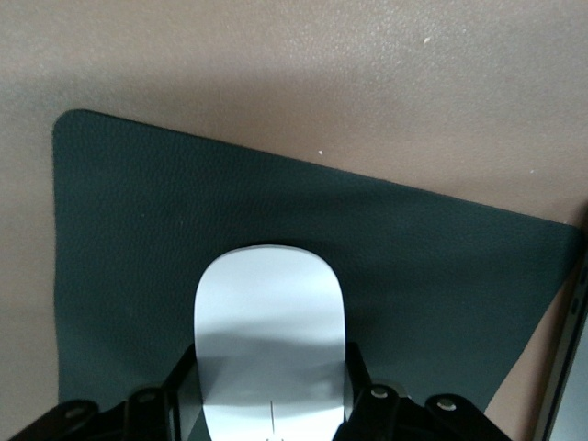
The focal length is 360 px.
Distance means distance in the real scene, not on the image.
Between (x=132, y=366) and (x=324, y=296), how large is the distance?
0.100 m

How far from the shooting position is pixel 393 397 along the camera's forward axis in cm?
11.1

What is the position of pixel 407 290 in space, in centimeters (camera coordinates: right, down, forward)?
(4.7, 2.8, 15.2)

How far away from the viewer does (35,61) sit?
0.118 meters

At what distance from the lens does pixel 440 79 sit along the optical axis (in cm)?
12.2

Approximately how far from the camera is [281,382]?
14.2 centimetres

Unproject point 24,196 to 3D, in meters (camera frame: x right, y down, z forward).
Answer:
(-0.104, -0.011, 0.135)

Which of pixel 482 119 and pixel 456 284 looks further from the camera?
pixel 456 284

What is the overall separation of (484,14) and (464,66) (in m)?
0.016

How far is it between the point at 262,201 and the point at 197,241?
3.1 cm

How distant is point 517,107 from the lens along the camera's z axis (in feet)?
0.412

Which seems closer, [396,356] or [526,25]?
[526,25]

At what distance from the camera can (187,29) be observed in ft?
0.378

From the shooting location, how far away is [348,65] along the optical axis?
120 millimetres

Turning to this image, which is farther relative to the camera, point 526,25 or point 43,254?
point 43,254

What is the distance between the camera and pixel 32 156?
0.129m

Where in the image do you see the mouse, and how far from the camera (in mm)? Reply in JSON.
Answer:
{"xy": [270, 330], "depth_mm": 137}

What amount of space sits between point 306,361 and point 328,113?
0.095 meters
